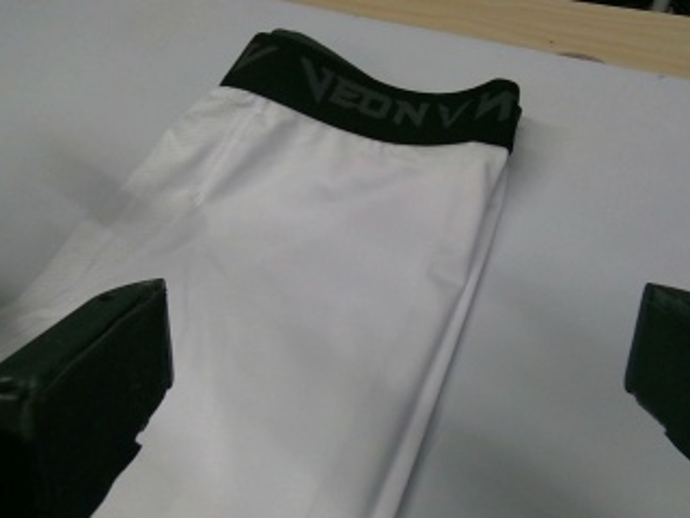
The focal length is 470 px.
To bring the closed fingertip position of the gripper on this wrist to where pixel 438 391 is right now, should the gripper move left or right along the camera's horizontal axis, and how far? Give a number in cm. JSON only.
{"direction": "right", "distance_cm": 2.3}

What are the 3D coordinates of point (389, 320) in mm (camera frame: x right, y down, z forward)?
(18, 24, 186)

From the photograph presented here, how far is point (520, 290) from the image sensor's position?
182 mm

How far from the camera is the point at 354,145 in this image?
0.227 metres

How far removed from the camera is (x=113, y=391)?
67mm

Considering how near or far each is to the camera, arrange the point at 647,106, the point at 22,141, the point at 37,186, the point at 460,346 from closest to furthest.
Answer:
the point at 460,346 < the point at 647,106 < the point at 37,186 < the point at 22,141

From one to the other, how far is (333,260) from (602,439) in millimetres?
121

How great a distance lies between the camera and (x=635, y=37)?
0.293 meters

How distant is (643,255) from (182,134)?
222 mm

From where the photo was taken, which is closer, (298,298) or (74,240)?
(298,298)

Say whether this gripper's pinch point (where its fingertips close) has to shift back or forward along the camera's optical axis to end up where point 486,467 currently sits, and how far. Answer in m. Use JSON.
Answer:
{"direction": "forward", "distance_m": 0.037}

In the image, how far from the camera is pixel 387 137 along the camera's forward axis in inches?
8.86

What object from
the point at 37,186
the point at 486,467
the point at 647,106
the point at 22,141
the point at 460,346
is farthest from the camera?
the point at 22,141

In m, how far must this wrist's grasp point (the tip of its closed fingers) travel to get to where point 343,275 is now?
0.091

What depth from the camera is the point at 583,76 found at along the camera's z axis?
24.9cm

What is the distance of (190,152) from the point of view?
245 mm

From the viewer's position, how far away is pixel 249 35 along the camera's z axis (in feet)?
1.133

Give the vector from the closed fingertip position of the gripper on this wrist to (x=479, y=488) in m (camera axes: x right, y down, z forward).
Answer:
(0.032, 0.064, 0.034)

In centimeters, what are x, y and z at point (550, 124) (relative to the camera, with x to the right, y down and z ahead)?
(10.3, -6.8, 23.3)

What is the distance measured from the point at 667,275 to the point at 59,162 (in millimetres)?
331

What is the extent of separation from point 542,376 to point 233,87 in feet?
0.638

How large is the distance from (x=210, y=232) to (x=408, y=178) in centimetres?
10.0

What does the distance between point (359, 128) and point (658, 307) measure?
17.3 centimetres

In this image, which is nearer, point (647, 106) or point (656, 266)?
point (656, 266)

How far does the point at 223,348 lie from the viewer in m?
0.194

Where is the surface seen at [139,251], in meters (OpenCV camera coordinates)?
(-0.102, -0.004, 0.233)
